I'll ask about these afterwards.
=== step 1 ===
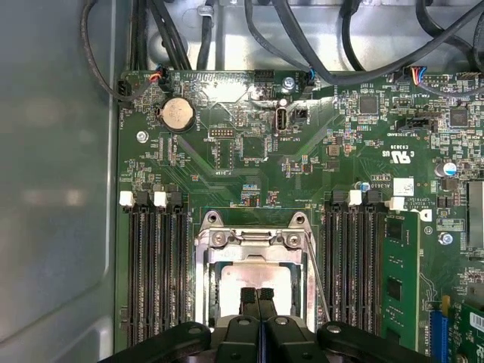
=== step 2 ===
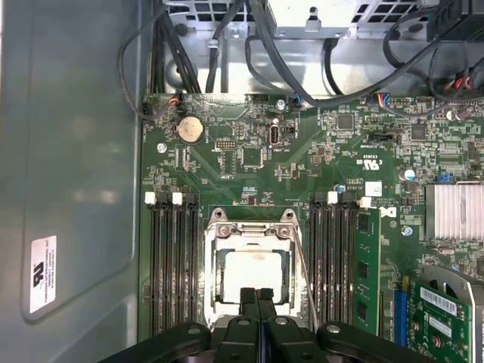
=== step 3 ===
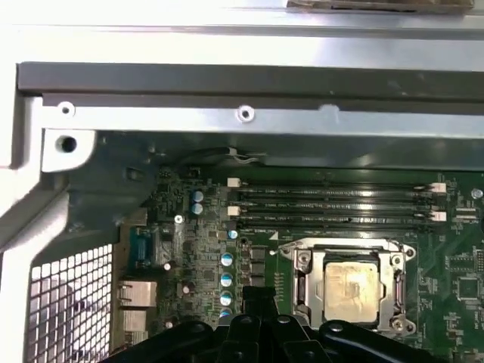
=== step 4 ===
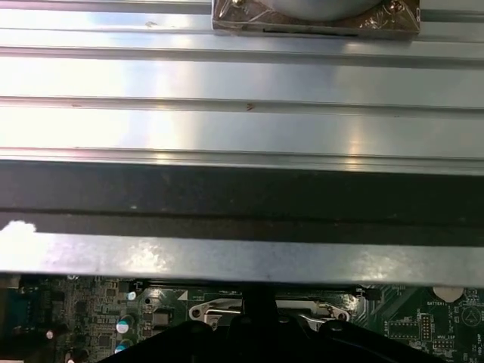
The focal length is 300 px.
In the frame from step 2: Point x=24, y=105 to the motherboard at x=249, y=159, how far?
154 millimeters
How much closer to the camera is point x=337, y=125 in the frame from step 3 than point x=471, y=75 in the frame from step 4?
156 millimeters
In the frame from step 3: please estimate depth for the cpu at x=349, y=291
217 millimeters
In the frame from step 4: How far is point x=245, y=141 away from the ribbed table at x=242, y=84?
45 millimeters
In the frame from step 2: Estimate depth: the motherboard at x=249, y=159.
238 millimeters
